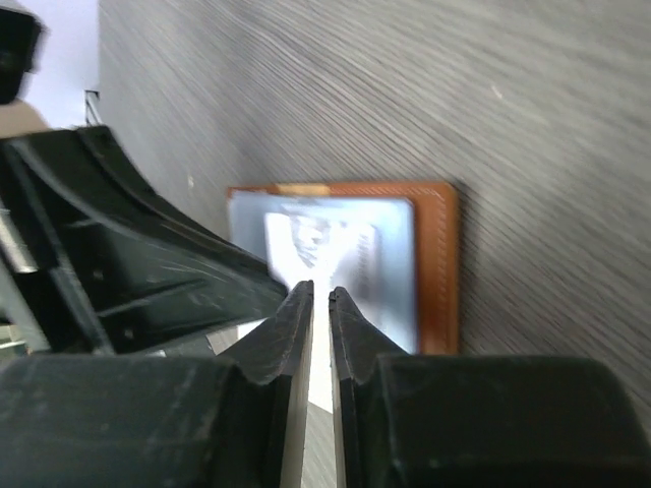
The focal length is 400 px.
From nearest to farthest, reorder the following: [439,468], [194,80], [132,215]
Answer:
[439,468]
[132,215]
[194,80]

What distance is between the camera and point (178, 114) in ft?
0.980

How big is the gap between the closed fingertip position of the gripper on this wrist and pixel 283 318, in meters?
0.045

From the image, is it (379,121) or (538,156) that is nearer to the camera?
(538,156)

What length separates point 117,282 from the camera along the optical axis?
0.173 meters

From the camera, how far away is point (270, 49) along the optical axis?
0.192 m

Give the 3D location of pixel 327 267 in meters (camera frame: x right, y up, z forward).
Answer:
(0.000, -0.010, 0.159)

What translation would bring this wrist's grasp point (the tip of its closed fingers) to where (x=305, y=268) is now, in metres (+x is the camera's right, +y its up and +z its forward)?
(-0.006, 0.007, 0.019)

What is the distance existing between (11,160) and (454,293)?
16.4 cm

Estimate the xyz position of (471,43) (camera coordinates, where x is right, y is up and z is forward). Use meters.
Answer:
(0.041, 0.057, 0.112)

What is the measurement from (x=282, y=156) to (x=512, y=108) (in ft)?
0.377

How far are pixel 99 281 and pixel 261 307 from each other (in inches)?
2.73

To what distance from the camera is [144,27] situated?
0.335 metres

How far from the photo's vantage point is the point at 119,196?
16.8 centimetres

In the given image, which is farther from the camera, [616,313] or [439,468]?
[616,313]

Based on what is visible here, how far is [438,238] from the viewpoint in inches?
4.71

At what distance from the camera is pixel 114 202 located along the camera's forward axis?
0.534 ft

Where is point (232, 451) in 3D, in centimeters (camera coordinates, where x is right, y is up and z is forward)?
(-1.1, -2.4, 4.6)

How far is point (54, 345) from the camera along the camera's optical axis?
15.9cm

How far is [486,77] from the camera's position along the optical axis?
0.110 meters

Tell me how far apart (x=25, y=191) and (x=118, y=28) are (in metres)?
0.331

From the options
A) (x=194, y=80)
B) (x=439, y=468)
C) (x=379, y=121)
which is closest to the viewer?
(x=439, y=468)

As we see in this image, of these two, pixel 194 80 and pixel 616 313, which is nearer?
pixel 616 313

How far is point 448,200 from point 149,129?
1.075ft

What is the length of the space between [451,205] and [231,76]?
0.541 feet

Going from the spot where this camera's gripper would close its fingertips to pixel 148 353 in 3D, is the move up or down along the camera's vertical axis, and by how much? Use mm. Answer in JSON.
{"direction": "down", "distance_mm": 31}

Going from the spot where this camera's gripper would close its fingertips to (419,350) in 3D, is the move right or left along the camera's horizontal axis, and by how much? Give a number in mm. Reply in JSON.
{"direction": "right", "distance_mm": 33}
